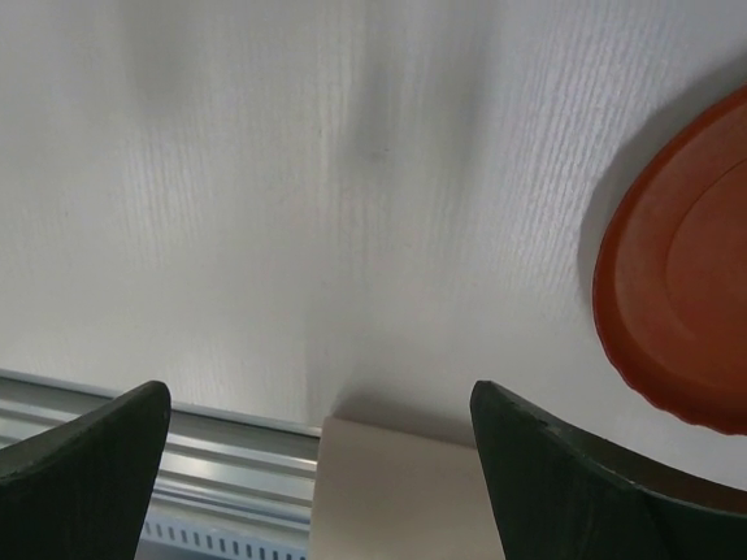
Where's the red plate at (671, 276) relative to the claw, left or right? Right
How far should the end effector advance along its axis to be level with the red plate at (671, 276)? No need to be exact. Approx. 3 inches
